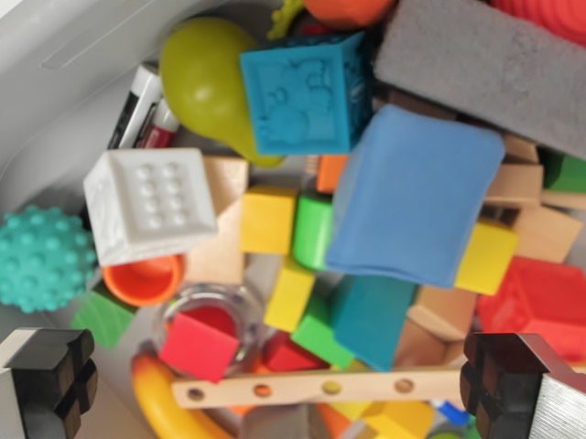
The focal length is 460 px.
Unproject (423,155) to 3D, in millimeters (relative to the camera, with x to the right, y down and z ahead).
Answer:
(64, -35, 242)

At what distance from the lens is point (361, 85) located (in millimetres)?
255

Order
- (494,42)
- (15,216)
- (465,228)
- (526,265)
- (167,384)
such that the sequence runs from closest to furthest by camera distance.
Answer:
(494,42) → (465,228) → (15,216) → (526,265) → (167,384)

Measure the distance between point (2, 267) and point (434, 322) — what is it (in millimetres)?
280

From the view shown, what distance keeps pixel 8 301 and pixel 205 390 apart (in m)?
0.143

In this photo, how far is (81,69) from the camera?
0.249 meters

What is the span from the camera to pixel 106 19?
0.215 m

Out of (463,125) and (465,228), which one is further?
(465,228)

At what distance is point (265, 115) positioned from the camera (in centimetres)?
25.1

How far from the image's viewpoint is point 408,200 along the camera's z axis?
0.251 metres

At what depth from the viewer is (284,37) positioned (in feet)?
0.933

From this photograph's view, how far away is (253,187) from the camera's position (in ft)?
1.055

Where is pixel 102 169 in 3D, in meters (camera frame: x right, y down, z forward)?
(-0.109, -0.028, 0.256)

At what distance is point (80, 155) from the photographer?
31.4cm

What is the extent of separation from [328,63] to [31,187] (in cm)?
22.4

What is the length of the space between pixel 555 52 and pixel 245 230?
20.2cm

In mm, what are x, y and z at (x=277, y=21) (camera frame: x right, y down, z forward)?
(-13, -122, 284)

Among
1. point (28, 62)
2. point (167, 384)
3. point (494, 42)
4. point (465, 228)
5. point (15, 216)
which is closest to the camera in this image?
point (28, 62)

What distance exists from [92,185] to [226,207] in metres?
0.082

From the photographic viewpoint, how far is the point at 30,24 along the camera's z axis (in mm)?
196

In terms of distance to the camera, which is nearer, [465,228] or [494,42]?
[494,42]

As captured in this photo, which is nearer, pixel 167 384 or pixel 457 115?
pixel 457 115

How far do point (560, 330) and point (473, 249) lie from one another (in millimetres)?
71
